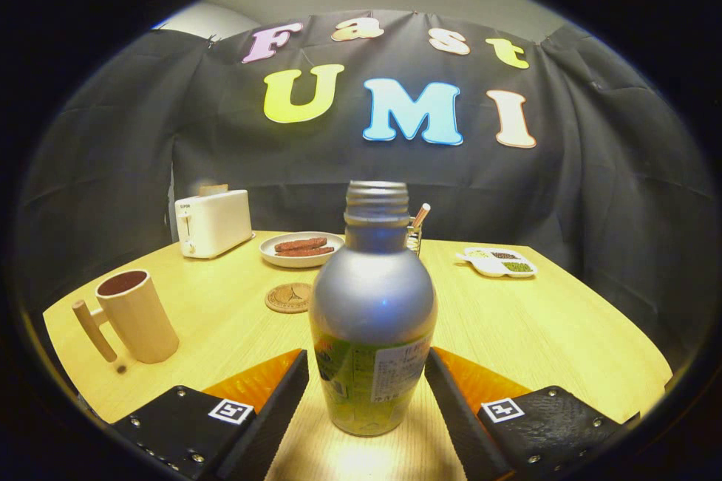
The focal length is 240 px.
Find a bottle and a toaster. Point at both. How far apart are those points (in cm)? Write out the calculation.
Bottle: at (372, 329), depth: about 8.9 cm
Toaster: at (213, 222), depth: about 48.3 cm
Offset across the image: about 38.4 cm
Depth offset = 48.3 - 8.9 = 39.4 cm
Total distance = sqrt(offset across the image^2 + depth offset^2) = sqrt(38.4^2 + 39.4^2) = 55.0 cm
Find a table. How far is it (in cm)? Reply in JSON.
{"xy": [539, 329], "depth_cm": 24.5}
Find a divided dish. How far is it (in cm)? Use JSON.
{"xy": [499, 263], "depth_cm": 44.7}
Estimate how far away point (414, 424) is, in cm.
14.2
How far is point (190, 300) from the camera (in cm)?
32.5
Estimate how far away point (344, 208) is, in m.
0.777
